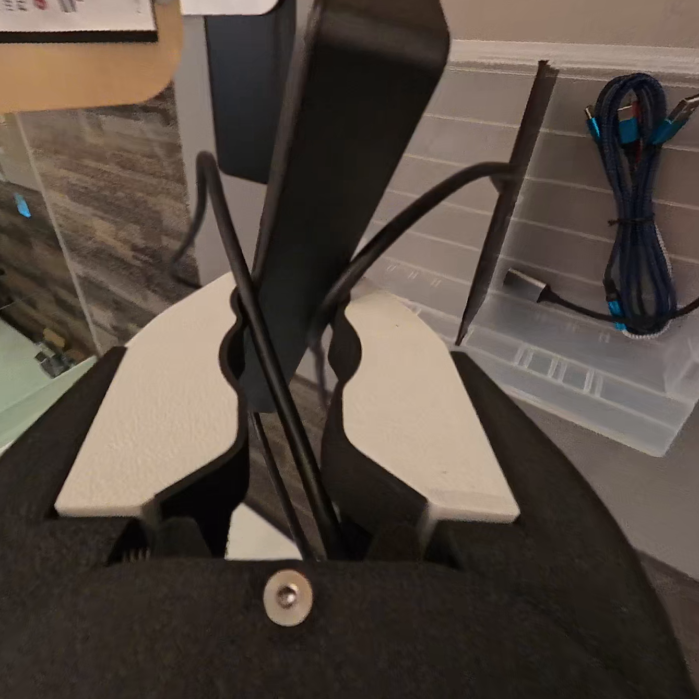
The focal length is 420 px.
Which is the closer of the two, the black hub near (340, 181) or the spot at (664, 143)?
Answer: the black hub near (340, 181)
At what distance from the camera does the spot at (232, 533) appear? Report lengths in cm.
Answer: 265.1 centimeters
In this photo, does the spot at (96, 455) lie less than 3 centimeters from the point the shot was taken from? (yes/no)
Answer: no
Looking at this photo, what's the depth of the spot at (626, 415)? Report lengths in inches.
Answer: 12.3 inches
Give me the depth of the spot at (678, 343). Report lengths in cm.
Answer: 33.6 centimeters
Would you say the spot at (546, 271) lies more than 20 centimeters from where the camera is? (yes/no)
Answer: yes
